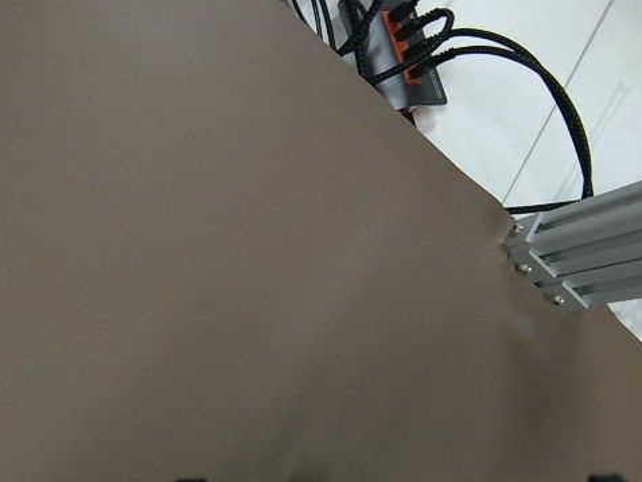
What depth would a depth sensor at the camera report for point (535, 220)? Reply in plain English.
=> Relative to the camera, point (535, 220) sits at a depth of 390 millimetres.
Looking at this photo, what's the depth of point (364, 377)? Reply in plain English.
=> The camera sees point (364, 377) at a depth of 350 millimetres.
How far off is point (623, 263) from whoever took this picture? Reply in plain English.
=> The estimated depth of point (623, 263) from the camera is 348 millimetres.
